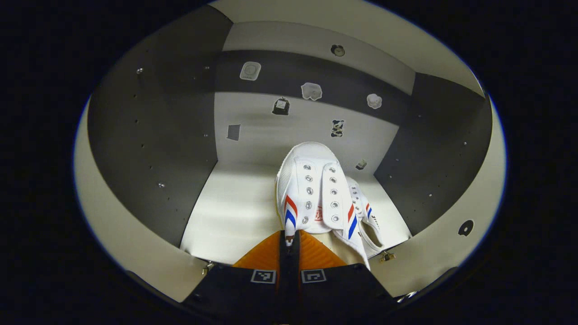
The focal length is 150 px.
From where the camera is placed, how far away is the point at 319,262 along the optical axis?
0.210ft

